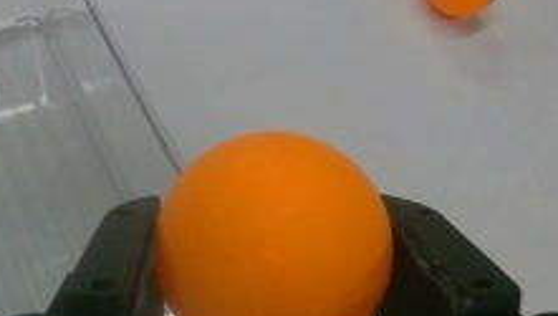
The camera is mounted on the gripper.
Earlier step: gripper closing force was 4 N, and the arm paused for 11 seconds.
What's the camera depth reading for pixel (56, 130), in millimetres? approx. 237 millimeters
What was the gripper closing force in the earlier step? 4 N
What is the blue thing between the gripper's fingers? It's orange, not blue; it looks like a ball.
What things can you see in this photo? Two orange ball-like objects, a clear plastic container, dark gripper fingers and a pale grey surface.
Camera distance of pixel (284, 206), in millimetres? approx. 69 millimeters
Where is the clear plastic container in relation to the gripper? The clear container is on the pale surface, next to the gripper on its left side.
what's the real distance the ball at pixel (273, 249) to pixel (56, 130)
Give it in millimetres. approx. 198 millimeters
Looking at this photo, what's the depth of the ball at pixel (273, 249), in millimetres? approx. 68 millimeters
